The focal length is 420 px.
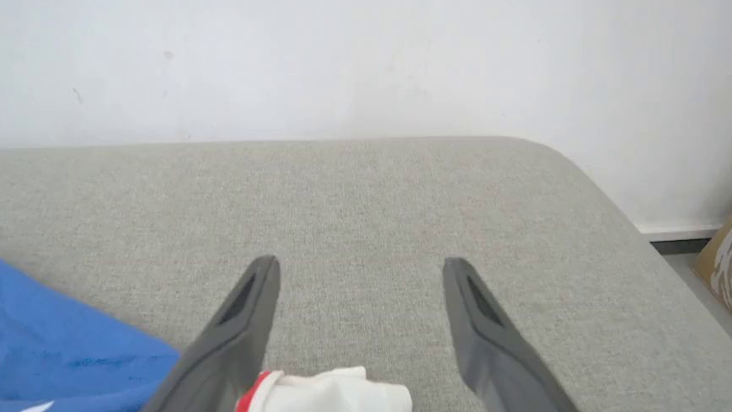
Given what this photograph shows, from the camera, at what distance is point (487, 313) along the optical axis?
0.090 meters

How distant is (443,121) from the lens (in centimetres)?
59.3

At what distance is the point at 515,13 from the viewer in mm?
504

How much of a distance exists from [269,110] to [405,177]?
26.1cm

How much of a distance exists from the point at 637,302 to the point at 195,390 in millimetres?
311

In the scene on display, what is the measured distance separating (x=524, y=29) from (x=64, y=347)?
0.553 metres

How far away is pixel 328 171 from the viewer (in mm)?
380

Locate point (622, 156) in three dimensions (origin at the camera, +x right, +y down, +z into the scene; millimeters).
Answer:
(410, -79, 664)

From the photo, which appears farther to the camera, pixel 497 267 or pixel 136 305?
pixel 497 267

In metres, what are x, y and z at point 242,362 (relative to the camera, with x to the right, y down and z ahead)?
(-0.025, 0.031, 0.082)

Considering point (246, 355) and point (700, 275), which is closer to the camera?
point (246, 355)

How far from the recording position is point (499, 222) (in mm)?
340

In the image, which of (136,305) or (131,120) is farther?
(131,120)

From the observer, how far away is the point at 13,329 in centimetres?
22.4

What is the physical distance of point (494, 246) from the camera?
31.5 centimetres

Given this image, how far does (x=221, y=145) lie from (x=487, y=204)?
26.7 cm

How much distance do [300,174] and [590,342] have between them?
255mm

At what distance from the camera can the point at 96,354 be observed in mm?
216

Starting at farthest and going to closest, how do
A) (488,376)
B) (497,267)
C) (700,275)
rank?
(700,275) > (497,267) > (488,376)

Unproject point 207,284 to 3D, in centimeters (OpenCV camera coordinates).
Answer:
(-10.0, 5.0, 26.1)

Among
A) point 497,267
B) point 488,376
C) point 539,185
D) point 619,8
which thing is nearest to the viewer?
point 488,376

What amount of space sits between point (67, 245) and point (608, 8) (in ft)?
2.014

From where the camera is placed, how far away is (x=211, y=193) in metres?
0.339
